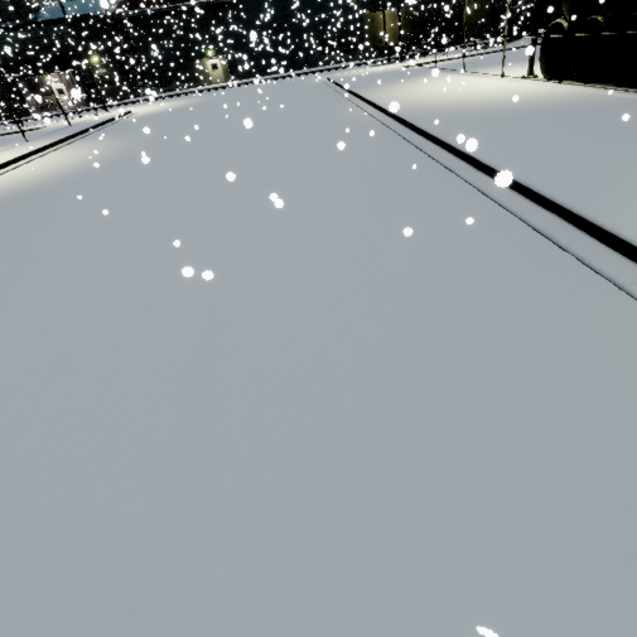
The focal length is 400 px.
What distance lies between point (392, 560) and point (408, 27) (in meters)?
46.8

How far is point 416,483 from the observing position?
8.65 feet

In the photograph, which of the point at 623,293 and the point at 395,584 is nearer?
the point at 395,584

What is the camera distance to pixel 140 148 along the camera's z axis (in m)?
17.6

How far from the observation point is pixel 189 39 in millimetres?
46873

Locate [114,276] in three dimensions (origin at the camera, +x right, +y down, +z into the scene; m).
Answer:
(-3.13, -0.62, 6.58)

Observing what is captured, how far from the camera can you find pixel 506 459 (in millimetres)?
2645

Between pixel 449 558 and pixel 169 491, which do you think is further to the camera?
pixel 169 491

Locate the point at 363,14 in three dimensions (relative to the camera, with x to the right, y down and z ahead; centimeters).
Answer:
(426, -2717, 3746)

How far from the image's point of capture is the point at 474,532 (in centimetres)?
229

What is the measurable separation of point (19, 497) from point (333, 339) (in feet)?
9.36

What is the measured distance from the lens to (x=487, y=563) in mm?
2139

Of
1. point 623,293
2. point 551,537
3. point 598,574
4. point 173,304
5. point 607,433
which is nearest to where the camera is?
point 598,574

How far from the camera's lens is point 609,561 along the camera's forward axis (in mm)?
2007

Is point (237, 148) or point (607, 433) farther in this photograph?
point (237, 148)

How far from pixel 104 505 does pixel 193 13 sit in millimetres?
54530

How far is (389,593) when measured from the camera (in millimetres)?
2119

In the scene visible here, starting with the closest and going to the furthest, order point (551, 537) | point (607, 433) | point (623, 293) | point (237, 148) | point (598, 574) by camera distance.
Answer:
point (598, 574) < point (551, 537) < point (607, 433) < point (623, 293) < point (237, 148)

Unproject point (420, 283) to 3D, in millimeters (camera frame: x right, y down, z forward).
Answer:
(1243, -413, 4792)

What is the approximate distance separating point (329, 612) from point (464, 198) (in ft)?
21.4

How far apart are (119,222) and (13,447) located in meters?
6.39

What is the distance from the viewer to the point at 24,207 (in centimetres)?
1167

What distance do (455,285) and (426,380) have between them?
1.66m
